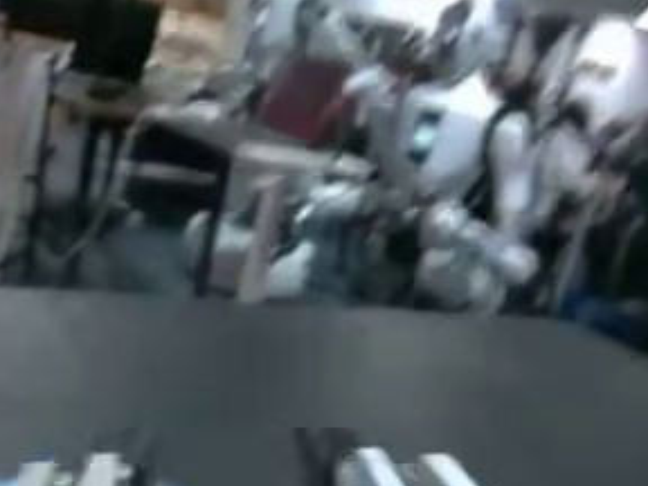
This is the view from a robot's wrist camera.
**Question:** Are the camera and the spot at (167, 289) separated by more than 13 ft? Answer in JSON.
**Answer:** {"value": false}

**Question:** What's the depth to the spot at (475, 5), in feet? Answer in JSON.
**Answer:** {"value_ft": 6.7}

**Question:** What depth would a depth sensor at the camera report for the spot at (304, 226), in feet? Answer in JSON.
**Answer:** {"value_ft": 7.3}

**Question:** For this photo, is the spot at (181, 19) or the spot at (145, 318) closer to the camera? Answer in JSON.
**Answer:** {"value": "spot at (145, 318)"}

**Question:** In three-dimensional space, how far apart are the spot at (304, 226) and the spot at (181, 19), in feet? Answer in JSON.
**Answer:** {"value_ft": 14.9}

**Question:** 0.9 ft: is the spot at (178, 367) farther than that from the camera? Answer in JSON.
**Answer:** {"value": true}

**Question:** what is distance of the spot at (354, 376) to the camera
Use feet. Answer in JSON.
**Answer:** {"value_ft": 2.0}

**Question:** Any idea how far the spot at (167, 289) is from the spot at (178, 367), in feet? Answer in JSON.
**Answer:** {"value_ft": 8.4}

